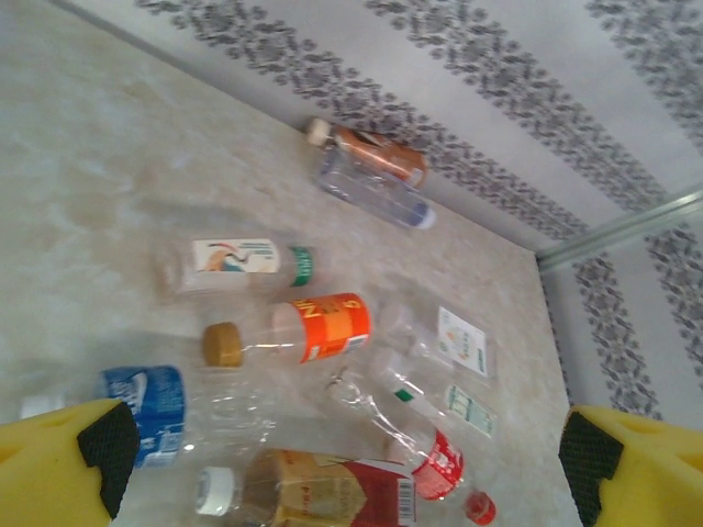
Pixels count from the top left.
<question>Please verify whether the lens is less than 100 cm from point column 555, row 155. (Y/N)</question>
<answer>Y</answer>
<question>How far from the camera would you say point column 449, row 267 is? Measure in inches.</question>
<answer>about 25.7 in</answer>
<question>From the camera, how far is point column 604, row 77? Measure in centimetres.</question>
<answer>about 50.9 cm</answer>
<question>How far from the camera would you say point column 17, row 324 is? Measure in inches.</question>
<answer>about 11.6 in</answer>
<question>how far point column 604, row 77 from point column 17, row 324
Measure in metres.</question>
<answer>about 0.636 m</answer>
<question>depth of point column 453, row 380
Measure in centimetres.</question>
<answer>about 48.3 cm</answer>
